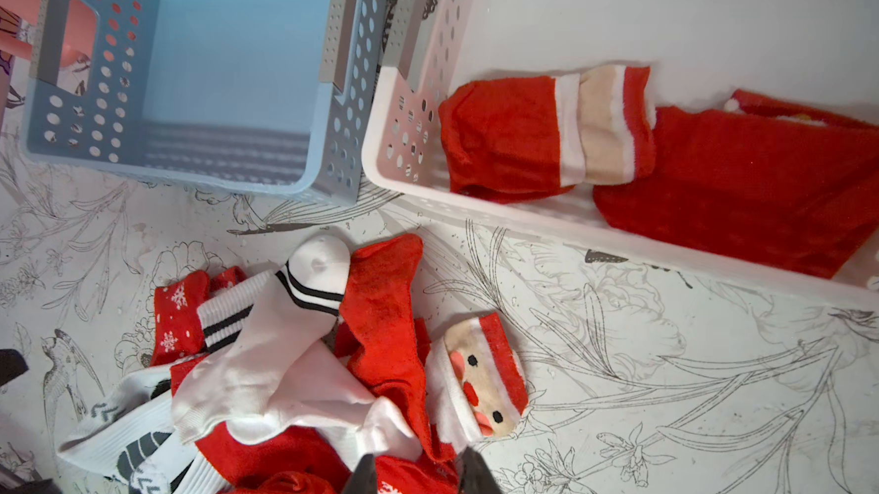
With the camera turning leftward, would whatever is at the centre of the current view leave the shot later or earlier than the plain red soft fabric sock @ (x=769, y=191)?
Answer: later
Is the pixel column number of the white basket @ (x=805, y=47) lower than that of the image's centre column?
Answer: no
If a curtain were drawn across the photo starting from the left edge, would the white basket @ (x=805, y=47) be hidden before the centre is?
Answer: no
